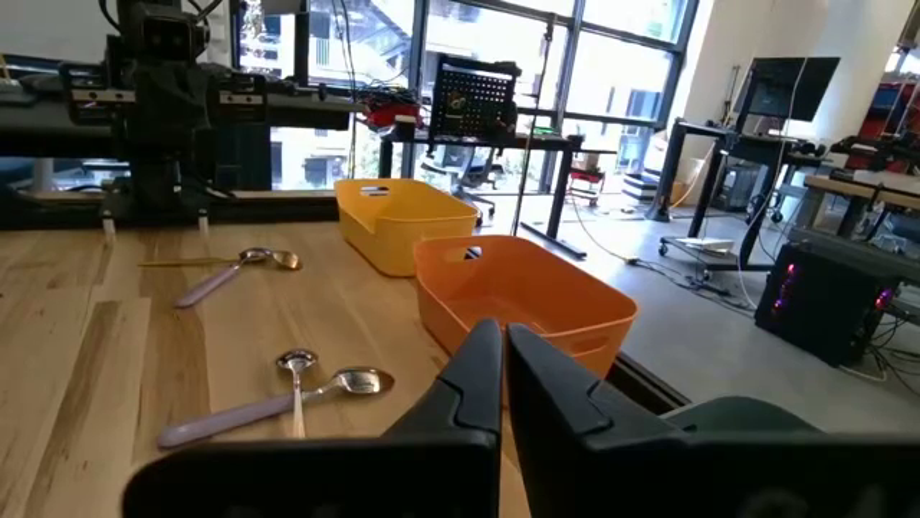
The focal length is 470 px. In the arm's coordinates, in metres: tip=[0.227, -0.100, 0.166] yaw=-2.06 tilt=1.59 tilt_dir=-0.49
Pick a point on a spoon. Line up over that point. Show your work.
Spoon: pixel (360, 380)
Going straight down, the gripper lands: below the picture
Gap right in the picture ≈ -0.074 m
Gap up in the picture ≈ 0.222 m
Picture right, in the arm's axes = (cos(yaw), sin(yaw)) = (cos(-2.06), sin(-2.06)) = (-0.470, -0.883)
Picture up, in the arm's axes = (-sin(yaw), cos(yaw)) = (0.883, -0.470)
Move = gap right · picture right + gap up · picture up = -0.074 · (-0.470, -0.883) + 0.222 · (0.883, -0.470) = (0.231, -0.039) m
Target = tip + move = (0.227, -0.100) + (0.231, -0.039) = (0.458, -0.139) m
Length of the move = √(0.231² + (-0.039)²) = 0.234 m
Lined up before moving (within 0.02 m)? 0.234 ≥ 0.02, so no
